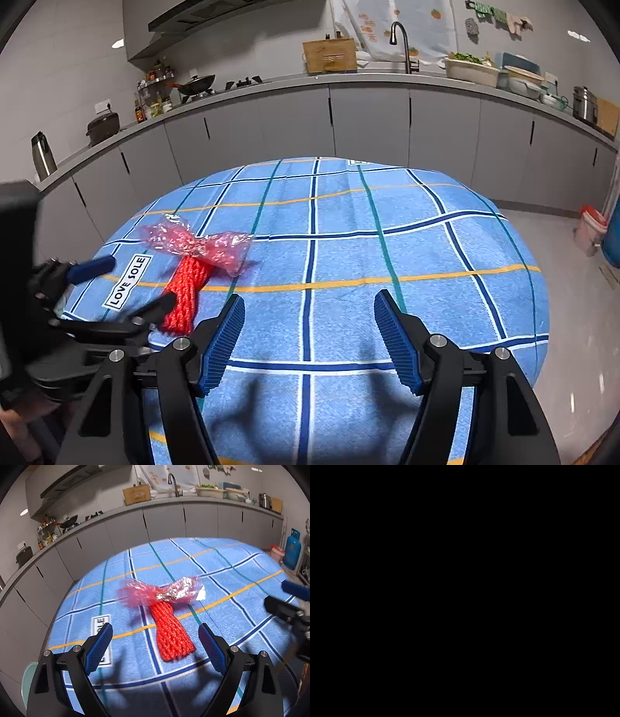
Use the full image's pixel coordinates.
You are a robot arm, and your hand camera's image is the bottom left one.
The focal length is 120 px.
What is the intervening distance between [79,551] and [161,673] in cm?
159.7

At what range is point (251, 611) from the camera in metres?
0.150

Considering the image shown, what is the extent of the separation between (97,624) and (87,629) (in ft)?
0.069

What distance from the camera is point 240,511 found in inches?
37.84

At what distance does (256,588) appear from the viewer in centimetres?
17.5

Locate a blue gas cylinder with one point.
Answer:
(292,549)

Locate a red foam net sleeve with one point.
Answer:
(171, 631)

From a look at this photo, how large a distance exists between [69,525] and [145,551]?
5.167 feet

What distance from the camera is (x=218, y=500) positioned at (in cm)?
89.9

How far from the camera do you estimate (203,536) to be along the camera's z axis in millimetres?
1233

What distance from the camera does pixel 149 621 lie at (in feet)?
0.594

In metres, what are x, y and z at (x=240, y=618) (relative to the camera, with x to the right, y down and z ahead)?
(0.134, 0.041, 0.149)

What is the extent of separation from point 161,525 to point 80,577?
4.298ft

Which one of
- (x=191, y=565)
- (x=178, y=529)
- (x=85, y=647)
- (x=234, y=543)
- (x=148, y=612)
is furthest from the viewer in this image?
(x=178, y=529)

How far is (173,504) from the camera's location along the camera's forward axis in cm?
97.7

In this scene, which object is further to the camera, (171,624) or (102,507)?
(102,507)

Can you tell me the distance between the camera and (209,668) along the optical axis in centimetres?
11.3

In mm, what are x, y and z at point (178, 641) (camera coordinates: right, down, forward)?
(27, 58, 132)

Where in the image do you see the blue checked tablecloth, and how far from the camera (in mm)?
(222, 565), 250 mm

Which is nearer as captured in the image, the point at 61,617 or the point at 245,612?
the point at 245,612
